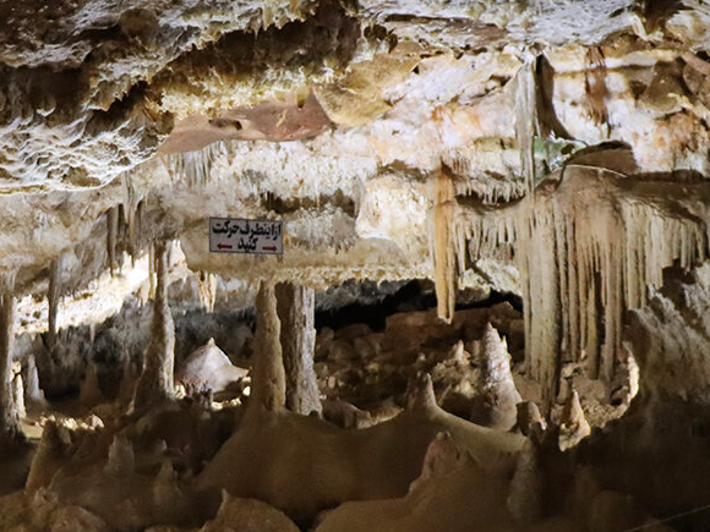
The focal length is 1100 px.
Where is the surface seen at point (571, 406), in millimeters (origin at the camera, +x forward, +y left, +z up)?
(11261, -2192, -1431)

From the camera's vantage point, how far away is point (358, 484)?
37.0ft

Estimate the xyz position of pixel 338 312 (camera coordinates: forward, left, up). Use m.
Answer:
(23.91, 0.37, -1.01)

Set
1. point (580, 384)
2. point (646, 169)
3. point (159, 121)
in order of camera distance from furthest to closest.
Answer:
1. point (580, 384)
2. point (646, 169)
3. point (159, 121)

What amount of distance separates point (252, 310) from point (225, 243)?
11409 millimetres

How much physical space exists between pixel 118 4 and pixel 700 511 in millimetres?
6131

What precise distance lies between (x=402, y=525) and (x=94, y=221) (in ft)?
20.3

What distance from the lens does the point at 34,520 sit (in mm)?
10029

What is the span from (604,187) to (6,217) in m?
6.17

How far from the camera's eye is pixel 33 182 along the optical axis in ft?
22.0

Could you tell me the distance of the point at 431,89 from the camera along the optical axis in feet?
30.6

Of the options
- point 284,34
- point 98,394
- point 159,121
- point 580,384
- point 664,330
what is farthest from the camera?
point 98,394

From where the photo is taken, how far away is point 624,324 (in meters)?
12.4

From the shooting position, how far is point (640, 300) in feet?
33.1

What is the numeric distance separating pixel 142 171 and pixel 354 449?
12.0 ft

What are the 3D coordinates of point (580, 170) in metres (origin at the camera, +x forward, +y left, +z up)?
(10.24, -2.09, 0.88)

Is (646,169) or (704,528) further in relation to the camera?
(646,169)

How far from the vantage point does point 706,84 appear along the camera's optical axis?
26.1 ft

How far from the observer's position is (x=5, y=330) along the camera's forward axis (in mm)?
14831

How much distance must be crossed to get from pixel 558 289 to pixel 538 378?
41.6 inches

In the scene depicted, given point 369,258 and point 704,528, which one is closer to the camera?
point 704,528

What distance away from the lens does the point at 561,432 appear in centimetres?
1106

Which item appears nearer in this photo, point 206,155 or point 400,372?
point 206,155
